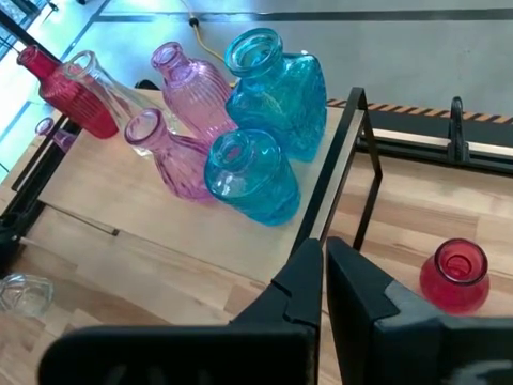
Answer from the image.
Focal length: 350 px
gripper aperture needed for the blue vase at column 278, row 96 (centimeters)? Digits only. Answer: 6.9
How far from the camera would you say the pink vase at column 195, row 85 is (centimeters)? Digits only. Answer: 31.3
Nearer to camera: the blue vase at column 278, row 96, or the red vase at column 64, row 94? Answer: blue vase
